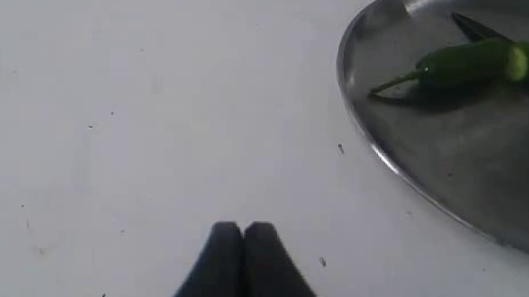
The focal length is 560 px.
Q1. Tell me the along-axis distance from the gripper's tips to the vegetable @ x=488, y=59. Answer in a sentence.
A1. Along the tool axis, the vegetable @ x=488, y=59 sits beyond the tool tip by 24.7 centimetres.

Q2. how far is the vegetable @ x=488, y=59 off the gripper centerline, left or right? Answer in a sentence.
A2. The left/right displacement of the vegetable @ x=488, y=59 relative to the tool tip is 16.0 centimetres to the right.

